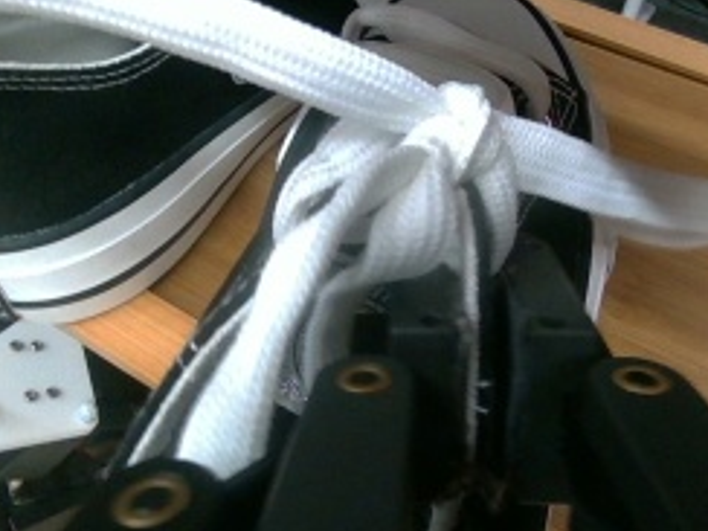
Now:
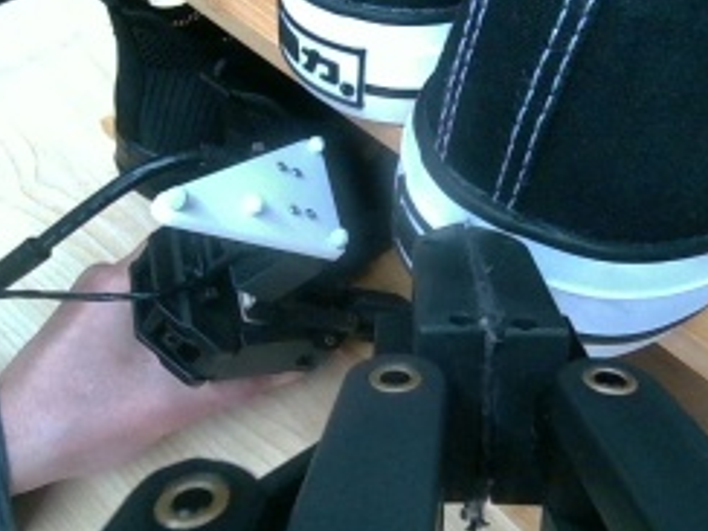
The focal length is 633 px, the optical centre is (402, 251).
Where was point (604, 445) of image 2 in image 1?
on the gripper
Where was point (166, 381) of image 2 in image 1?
out of view
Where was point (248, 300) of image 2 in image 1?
[13, 482]
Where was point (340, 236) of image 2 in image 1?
[88, 407]
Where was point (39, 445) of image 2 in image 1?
out of view
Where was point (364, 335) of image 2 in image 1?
hidden
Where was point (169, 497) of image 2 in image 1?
on the gripper
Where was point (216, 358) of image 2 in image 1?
out of view
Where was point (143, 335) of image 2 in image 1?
out of view
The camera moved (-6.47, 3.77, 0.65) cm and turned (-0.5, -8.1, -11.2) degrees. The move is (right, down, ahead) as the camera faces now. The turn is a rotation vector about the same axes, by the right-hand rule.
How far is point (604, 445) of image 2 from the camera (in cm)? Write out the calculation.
In image 1: it moves with the camera, so can't triangulate
Depth ≈ 6.2 cm
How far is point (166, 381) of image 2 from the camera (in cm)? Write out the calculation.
In image 1: out of view, so can't triangulate
Depth ≈ 26.1 cm
